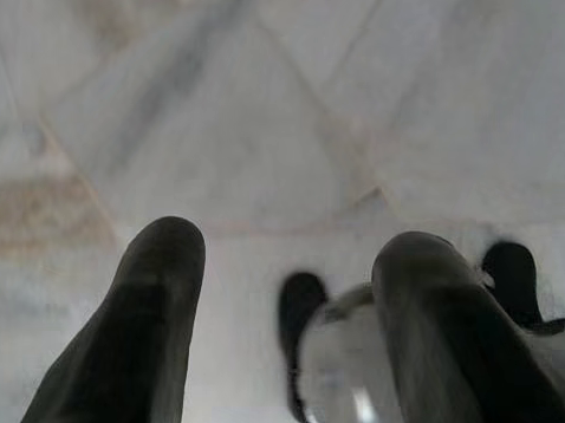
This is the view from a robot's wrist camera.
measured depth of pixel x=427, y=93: 66.0cm
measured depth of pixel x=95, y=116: 63.1cm
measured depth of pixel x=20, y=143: 62.5cm
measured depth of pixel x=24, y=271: 62.0cm
